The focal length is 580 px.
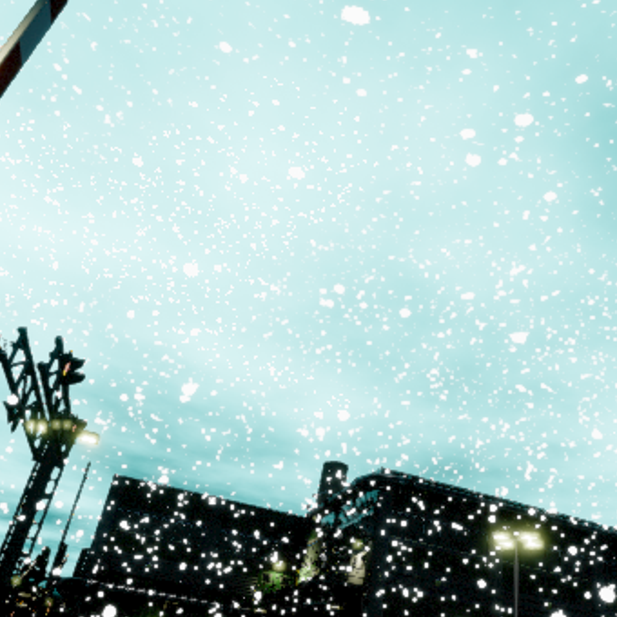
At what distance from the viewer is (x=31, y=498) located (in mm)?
18217

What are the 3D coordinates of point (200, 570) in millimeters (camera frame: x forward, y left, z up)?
(43758, 8239, -20765)

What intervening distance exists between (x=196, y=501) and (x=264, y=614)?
1037 centimetres

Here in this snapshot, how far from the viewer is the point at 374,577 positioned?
31591 millimetres

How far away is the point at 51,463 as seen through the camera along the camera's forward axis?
1895cm

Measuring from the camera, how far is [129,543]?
1717 inches

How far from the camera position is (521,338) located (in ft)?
23.3

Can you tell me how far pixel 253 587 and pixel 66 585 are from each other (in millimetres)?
13504

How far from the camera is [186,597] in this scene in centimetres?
4156

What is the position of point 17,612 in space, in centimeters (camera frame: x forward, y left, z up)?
(1697, 857, -917)

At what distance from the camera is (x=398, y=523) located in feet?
112

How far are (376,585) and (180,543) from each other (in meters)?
19.4

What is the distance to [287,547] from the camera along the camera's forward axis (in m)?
46.9

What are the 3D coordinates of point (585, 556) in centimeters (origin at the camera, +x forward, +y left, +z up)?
(3653, -1907, -1718)

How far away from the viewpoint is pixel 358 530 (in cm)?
3655
